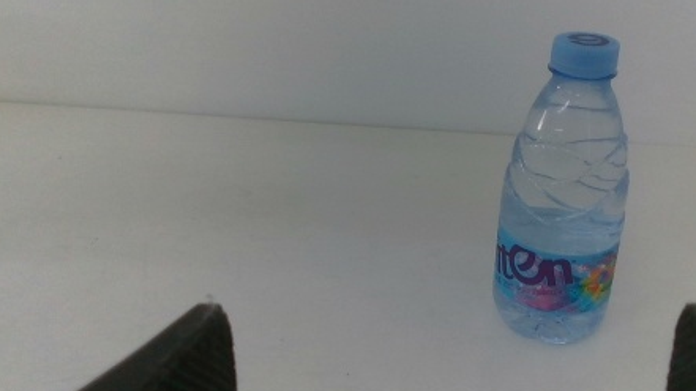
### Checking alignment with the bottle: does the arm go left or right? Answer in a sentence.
For alignment with the bottle, the direction of travel is right.

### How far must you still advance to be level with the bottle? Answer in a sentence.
Measured along the approach axis, the fingertips are short of the bottle by 22.4cm.

